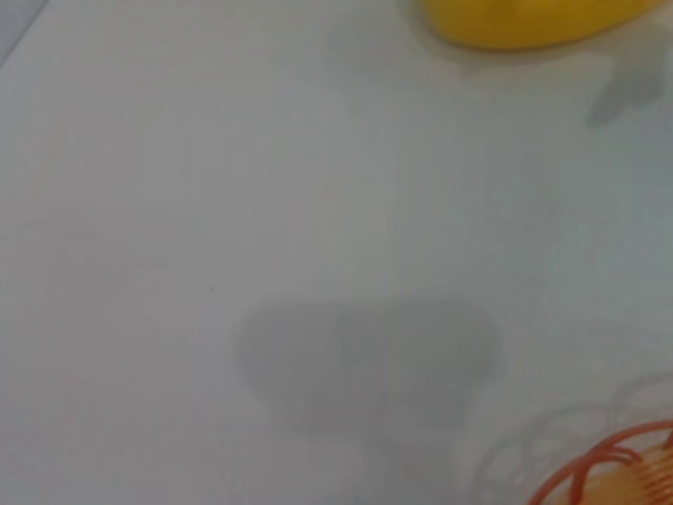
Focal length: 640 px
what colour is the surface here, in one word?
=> grey
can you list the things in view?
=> a yellow object and an orange-red wire basket
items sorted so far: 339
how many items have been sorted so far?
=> 339 items have been sorted so far.
Which is at a greater distance from the camera, the point at [526, 21] or point [315, 324]?
=> point at [526, 21]
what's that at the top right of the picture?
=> it's a smooth, rounded yellow object that's partly cut off by the edge.
Please tell me the depth of point [326, 167] as seen from the camera. Use millimetres. No need to be exact. Just the number.
=> 329
